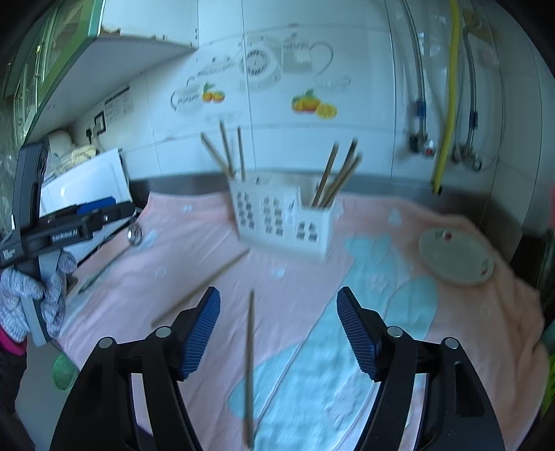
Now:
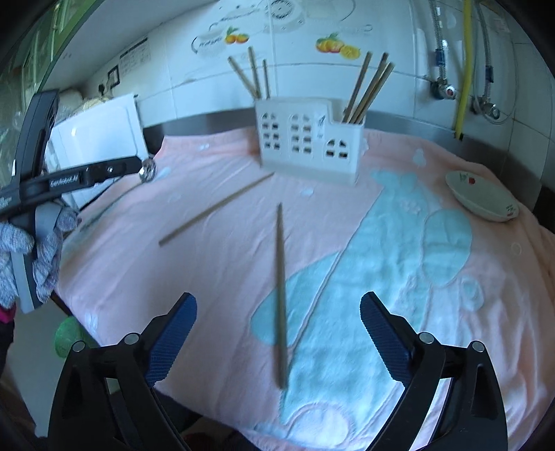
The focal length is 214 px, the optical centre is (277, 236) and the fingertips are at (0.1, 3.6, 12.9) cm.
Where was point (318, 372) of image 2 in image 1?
[275, 437]
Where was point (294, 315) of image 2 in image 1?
[259, 397]
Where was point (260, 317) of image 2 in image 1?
[234, 398]
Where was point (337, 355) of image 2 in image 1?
[290, 427]
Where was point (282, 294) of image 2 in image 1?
[251, 380]
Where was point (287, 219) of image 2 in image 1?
[257, 309]
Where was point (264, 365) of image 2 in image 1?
[237, 432]
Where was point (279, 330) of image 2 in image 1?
[247, 407]
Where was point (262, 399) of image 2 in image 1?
out of view
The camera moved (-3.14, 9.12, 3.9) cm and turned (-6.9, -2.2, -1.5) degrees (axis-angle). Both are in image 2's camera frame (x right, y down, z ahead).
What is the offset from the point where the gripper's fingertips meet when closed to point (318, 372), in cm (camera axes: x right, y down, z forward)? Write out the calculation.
Match in image 1: (275, 437)
Lens distortion: too large to triangulate
Depth by eye: about 13.3 cm
Right of the camera: about 3.1 cm
Down from the camera: about 10.1 cm
Offset = (right, down, depth) - fingertips = (3.1, 10.1, 13.3) - (0.1, 3.6, 12.9) = (3.0, 6.5, 0.4) cm
Between the fingers? no
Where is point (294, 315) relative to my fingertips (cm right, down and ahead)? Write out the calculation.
Match in image 1: (259, 397)
Lens distortion: too large to triangulate
Depth by eye: about 17.4 cm
Right of the camera: about 1.5 cm
Down from the camera: about 6.8 cm
Offset = (right, down, depth) - fingertips = (1.5, 6.8, 17.4) - (0.1, 3.6, 12.9) = (1.4, 3.2, 4.5) cm
Between the fingers? no
